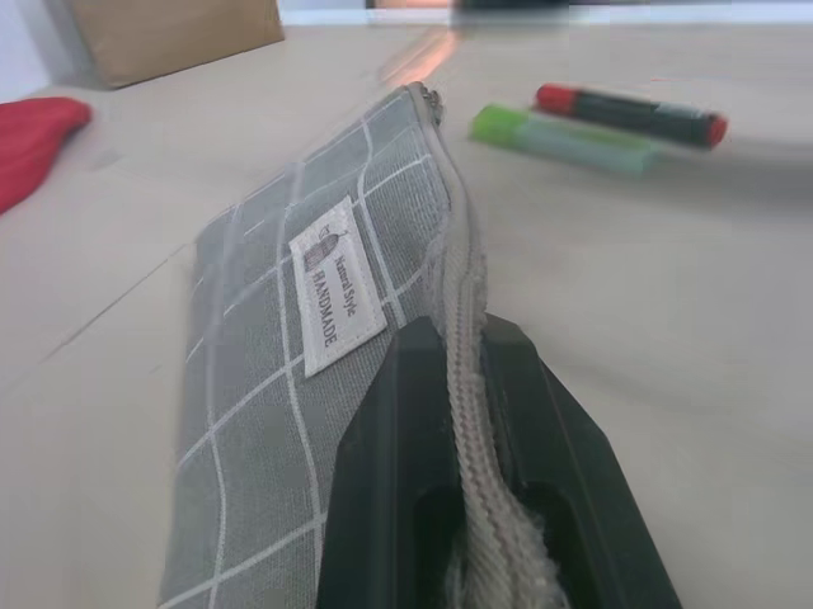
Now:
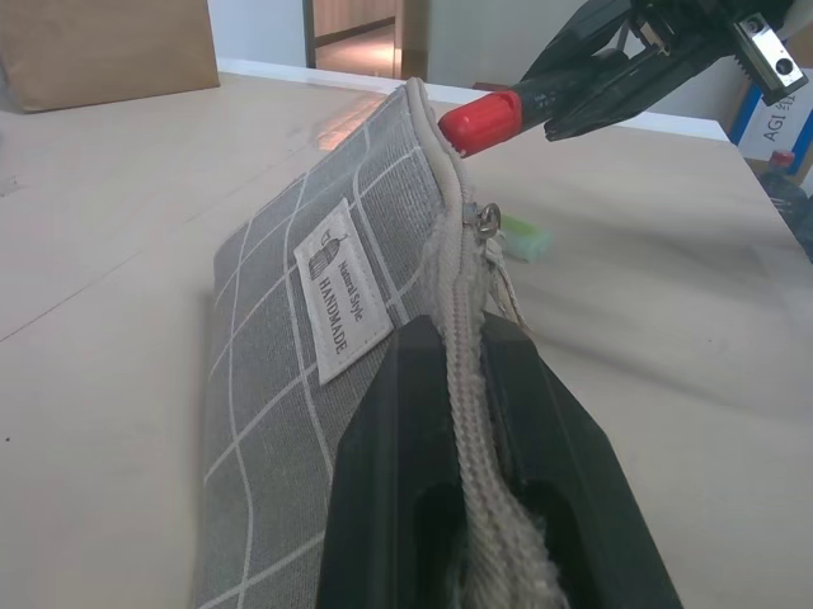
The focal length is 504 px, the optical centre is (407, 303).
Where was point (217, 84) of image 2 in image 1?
[282, 37]
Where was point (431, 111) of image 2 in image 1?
moved
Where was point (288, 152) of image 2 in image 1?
[358, 97]
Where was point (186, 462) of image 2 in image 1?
hidden
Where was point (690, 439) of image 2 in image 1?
out of view
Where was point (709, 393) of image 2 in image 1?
out of view
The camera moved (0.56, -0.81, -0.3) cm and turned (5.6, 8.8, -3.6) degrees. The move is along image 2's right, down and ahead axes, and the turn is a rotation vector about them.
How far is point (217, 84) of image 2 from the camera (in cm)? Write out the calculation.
Same point in image 1: (282, 37)
Lens distortion: small
Without the rotation = (282, 37) rotated by (-5.6, -8.8, 3.6) degrees = (220, 77)
Parallax in y = 77 - 84 = -7 px, too small to triangulate
Estimated depth ≈ 63.0 cm
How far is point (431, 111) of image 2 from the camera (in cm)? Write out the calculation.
Same point in image 1: it moved, so can't triangulate
Estimated depth ≈ 15.6 cm
